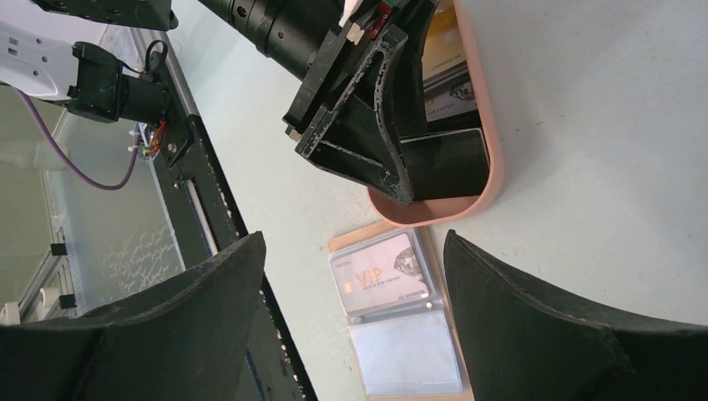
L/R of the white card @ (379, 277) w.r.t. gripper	Right.
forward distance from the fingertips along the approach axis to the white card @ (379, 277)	6.3 cm.
